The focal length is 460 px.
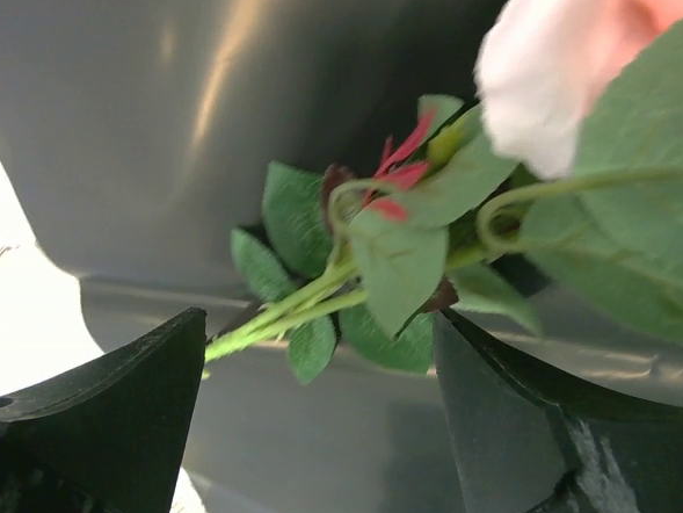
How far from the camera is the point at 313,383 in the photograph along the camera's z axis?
207mm

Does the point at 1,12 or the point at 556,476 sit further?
the point at 1,12

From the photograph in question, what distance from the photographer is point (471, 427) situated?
109mm

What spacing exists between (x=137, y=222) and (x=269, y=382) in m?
0.095

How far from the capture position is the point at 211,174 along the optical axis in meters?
0.152

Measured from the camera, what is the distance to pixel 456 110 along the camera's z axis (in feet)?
0.383

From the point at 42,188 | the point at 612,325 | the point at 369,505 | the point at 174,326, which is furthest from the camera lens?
the point at 369,505

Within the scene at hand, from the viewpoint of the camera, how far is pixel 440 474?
22.4cm

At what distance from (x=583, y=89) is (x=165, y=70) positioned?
114 mm

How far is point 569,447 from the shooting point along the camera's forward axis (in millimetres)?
62

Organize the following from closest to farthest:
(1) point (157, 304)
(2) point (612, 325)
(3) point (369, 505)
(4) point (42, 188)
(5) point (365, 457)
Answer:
(2) point (612, 325) → (4) point (42, 188) → (1) point (157, 304) → (5) point (365, 457) → (3) point (369, 505)

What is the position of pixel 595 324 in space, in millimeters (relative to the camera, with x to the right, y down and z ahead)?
(83, 22, 148)

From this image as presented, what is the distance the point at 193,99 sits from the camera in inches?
5.41

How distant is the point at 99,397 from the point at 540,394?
3.13 inches

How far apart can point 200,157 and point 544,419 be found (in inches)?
4.93

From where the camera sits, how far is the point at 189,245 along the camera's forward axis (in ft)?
0.573

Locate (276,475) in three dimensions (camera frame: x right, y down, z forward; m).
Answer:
(-0.039, 0.132, 0.271)

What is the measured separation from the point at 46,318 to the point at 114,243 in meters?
0.086

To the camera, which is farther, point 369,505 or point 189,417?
point 369,505

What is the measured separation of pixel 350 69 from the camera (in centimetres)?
12.0

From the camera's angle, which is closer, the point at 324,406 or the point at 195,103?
the point at 195,103

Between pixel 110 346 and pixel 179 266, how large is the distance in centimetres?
8.5

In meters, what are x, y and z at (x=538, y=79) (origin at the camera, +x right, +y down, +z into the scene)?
(0.031, -0.028, 0.073)
